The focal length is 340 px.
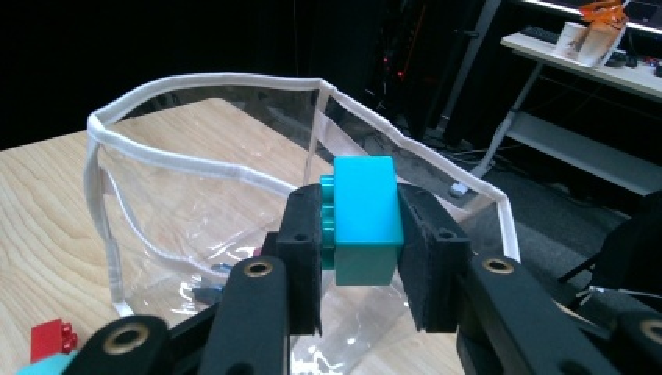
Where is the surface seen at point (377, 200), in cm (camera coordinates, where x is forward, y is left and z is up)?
(10.1, -1.4, -0.4)

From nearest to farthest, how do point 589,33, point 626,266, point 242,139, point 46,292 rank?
1. point 46,292
2. point 242,139
3. point 626,266
4. point 589,33

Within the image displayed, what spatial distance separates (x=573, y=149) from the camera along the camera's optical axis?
1647mm

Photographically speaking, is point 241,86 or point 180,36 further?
point 180,36

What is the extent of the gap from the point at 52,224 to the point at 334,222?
0.43 metres

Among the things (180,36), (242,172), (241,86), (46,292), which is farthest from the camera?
(180,36)

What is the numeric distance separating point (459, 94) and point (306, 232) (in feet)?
6.98

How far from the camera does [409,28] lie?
1.92m

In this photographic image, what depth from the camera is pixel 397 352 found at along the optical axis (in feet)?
1.11

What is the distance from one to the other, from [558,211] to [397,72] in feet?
3.84

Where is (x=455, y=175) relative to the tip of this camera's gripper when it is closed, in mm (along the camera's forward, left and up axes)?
(173, -96, 17)

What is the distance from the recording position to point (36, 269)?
1.111 ft

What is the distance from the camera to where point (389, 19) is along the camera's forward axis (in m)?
1.87

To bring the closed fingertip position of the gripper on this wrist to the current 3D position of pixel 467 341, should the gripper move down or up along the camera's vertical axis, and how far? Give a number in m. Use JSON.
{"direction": "down", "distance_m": 0.026}

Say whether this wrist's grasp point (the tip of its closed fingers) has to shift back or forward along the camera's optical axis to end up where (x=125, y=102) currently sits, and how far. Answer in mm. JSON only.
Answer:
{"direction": "forward", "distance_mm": 116}

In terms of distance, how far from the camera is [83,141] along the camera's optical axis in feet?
1.67

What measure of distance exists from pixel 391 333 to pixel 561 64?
1288 mm

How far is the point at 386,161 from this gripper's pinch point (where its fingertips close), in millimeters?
20

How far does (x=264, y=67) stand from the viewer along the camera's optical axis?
1.59 m

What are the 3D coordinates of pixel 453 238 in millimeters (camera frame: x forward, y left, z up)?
(73, -27, -11)

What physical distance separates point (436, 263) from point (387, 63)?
2081 millimetres

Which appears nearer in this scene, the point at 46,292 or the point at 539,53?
the point at 46,292

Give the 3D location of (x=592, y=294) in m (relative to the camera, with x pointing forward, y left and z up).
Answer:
(0.841, -0.654, -0.267)

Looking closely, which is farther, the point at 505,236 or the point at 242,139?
the point at 242,139

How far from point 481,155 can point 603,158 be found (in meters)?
0.58

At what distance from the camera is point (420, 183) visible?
311mm

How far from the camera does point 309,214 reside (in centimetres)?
8.5
